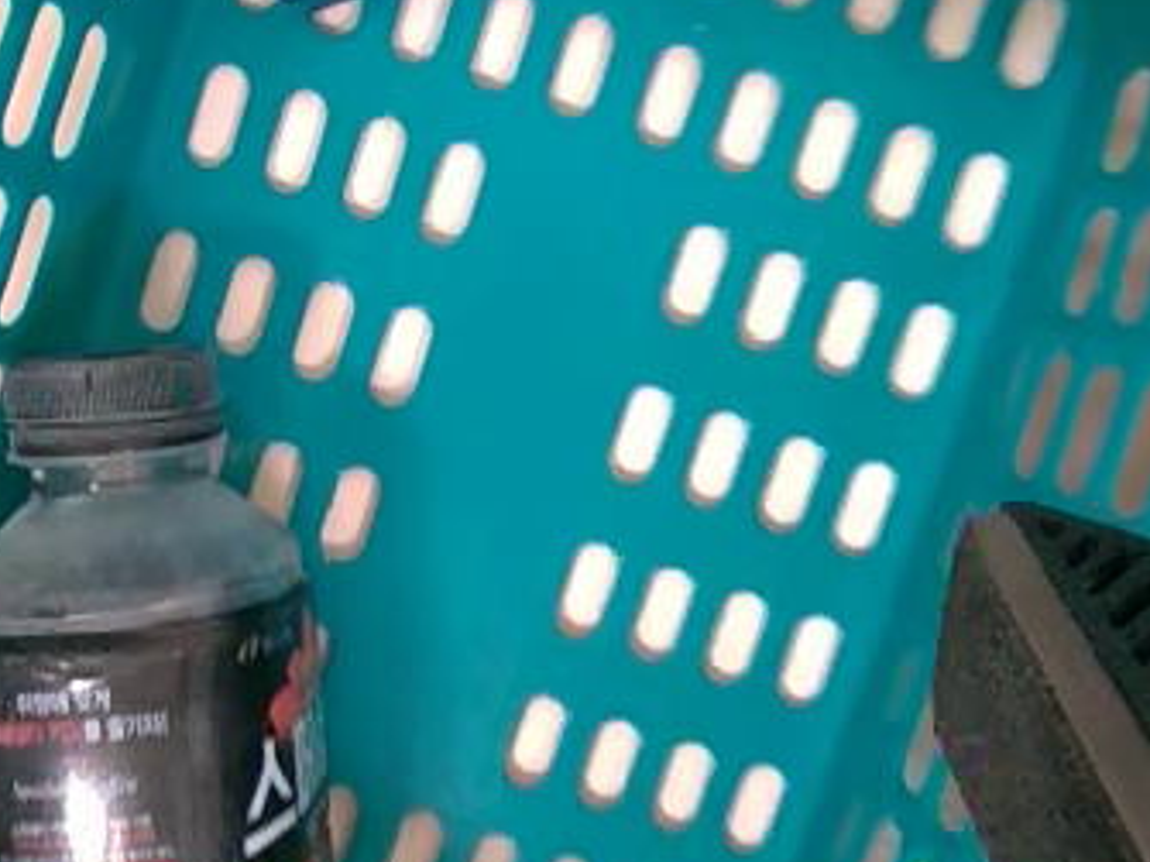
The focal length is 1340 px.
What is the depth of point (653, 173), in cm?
29.2
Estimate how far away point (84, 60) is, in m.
0.256
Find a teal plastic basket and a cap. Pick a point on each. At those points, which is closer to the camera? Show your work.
Teal plastic basket: at (1093, 87), depth ≈ 28.7 cm
Cap: at (73, 403), depth ≈ 24.3 cm
Comparison: 24.3 < 28.7
Closer to the camera: cap
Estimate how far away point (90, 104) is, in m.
0.263
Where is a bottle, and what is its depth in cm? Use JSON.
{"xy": [149, 849], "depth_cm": 23.8}
